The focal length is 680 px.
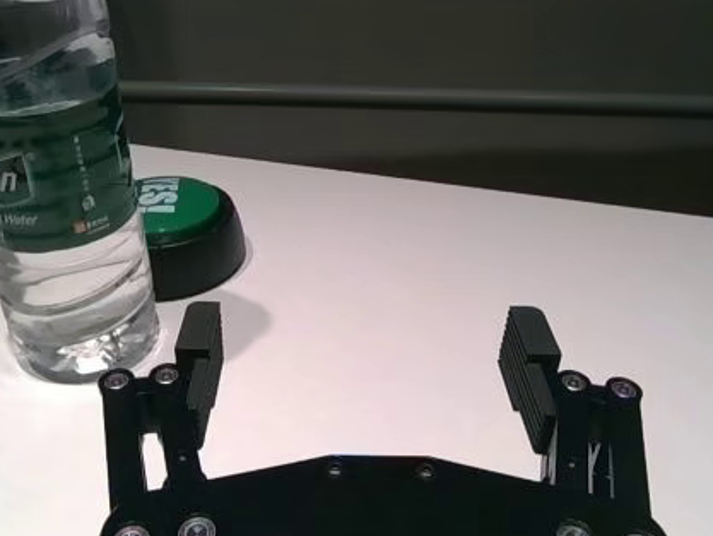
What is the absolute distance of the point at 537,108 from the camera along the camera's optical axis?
2.377 ft

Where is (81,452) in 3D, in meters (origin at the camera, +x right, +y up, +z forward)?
(-0.105, -0.071, 0.254)

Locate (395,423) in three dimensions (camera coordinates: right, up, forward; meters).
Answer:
(0.015, -0.062, 0.275)

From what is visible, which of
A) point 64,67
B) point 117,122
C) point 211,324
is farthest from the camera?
point 117,122

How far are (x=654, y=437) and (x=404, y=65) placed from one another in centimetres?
70.8

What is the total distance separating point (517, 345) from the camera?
16.6cm

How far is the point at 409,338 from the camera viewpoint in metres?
0.320

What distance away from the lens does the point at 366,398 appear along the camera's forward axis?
28.6cm

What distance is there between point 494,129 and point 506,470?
29.43 inches

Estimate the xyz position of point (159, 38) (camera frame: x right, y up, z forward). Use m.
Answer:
(-0.272, 0.317, 0.904)

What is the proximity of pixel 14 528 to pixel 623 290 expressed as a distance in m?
0.297

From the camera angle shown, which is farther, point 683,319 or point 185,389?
point 683,319

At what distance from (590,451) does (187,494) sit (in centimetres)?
7.7

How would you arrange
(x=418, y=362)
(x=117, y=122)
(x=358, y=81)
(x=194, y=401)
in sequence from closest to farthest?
1. (x=194, y=401)
2. (x=117, y=122)
3. (x=418, y=362)
4. (x=358, y=81)

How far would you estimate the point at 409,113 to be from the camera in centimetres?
94.4

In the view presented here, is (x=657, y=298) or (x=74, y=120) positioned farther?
(x=657, y=298)

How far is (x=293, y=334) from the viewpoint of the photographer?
32.0 centimetres

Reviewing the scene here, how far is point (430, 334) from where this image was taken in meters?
0.323

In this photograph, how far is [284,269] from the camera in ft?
1.205

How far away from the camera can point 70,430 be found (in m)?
0.263

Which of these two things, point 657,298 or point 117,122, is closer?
point 117,122

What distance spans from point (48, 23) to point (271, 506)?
0.177 metres

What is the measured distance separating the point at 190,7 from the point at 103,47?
71.4 centimetres
